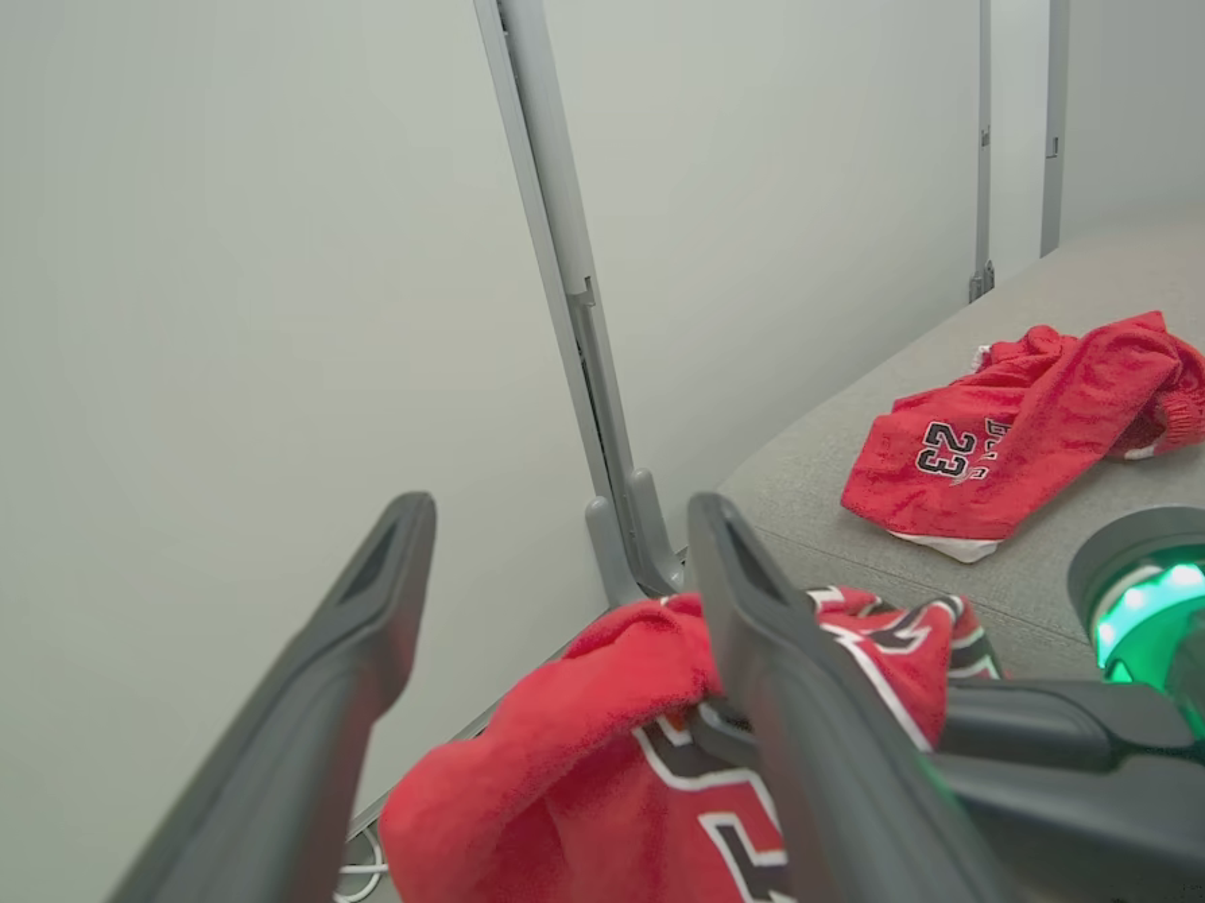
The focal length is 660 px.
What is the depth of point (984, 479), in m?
0.414
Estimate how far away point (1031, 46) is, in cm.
116.5
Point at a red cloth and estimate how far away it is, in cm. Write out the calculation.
Location: (980, 446)
Edges: (863, 516), (1186, 344)
Size in the image = √((1186 - 863)² + (516 - 344)²) = 366 px
Actual size ≈ 23.2 cm
Distance from the camera = focal length · actual size / size in the image = 660 · 23.2 / 366 = 41.8 cm
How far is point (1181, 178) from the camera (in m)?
1.075
